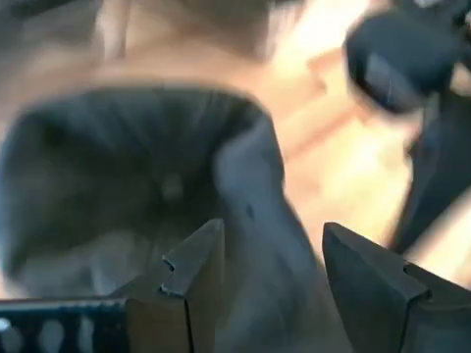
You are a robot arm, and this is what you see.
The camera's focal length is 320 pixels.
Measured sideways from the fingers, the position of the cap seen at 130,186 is 9.6 cm to the left.
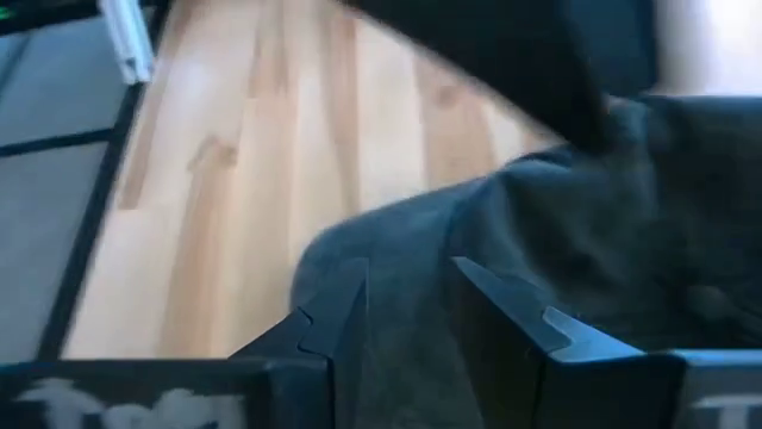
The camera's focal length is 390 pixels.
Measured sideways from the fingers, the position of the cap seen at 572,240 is 8.6 cm to the right.
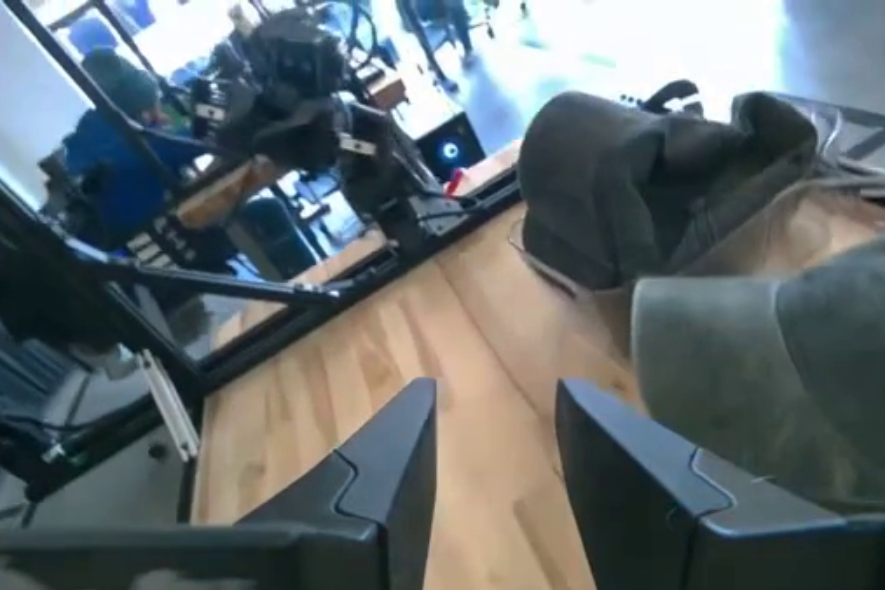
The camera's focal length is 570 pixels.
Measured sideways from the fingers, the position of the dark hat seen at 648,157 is 14.8 cm to the right.
